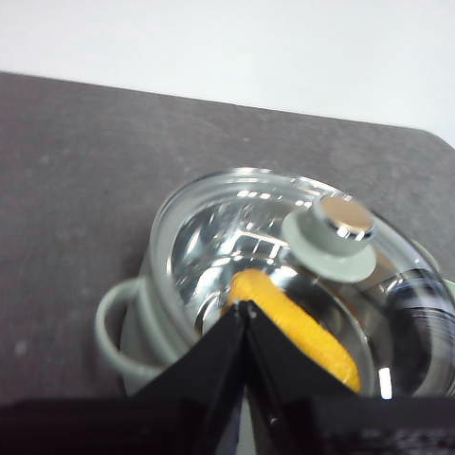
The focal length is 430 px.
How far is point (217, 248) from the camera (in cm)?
38.8
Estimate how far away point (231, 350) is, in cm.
9.9
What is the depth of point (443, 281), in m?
0.364
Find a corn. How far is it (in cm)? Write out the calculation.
Pixel: (294, 325)
Endpoints: (232, 279), (354, 363)
Apparent size = sqrt((354 - 232)^2 + (363 - 279)^2) = 148 px
Actual size: about 12.0 cm
Distance = focal length * actual size / apparent size = 430 * 12.0 / 148 = 34.9 cm
